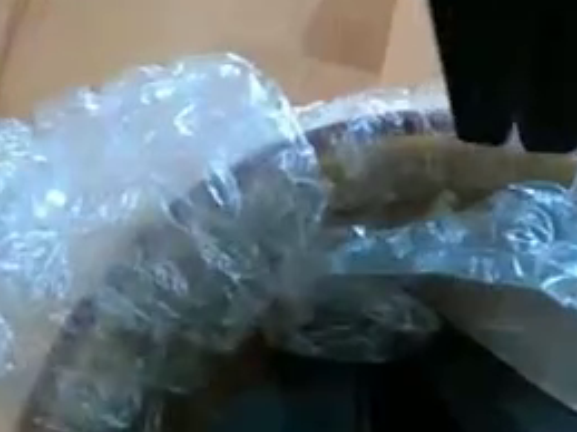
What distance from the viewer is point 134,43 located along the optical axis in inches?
5.32

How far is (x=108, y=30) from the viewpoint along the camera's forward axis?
13.5 centimetres

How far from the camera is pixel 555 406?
68 mm

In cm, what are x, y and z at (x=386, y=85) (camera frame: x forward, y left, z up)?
(13.8, -1.9, 2.5)

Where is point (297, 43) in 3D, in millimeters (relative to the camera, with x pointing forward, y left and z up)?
(137, -2, 33)

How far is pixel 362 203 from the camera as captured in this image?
0.094 m

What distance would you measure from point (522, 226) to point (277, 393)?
0.127 ft

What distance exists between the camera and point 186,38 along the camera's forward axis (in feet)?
0.446

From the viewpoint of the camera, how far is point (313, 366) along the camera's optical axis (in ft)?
0.252

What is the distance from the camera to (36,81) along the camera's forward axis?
0.440 ft

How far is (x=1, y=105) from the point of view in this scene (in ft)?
0.439

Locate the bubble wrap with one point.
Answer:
[47,279]
